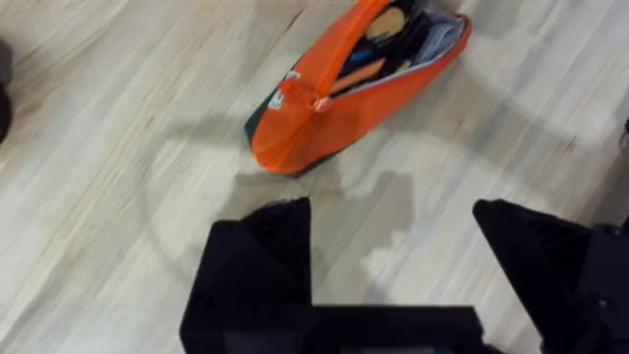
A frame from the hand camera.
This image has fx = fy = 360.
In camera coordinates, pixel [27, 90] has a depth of 13.3 in.
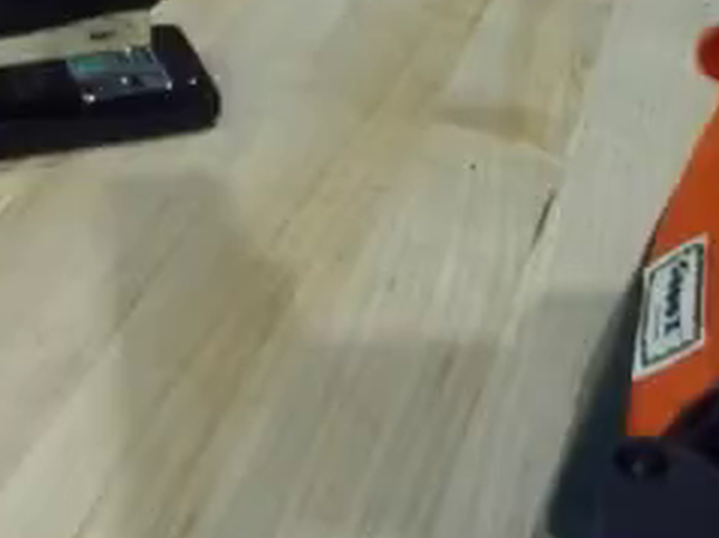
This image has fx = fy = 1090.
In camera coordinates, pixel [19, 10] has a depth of 12.1 in.
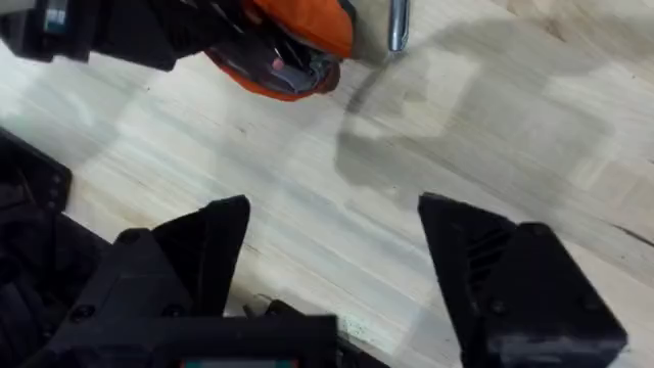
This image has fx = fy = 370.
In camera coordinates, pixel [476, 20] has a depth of 12.1 in.
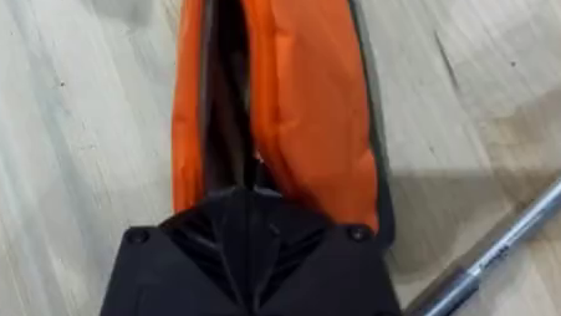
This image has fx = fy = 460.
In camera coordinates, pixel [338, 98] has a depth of 8.1 in.
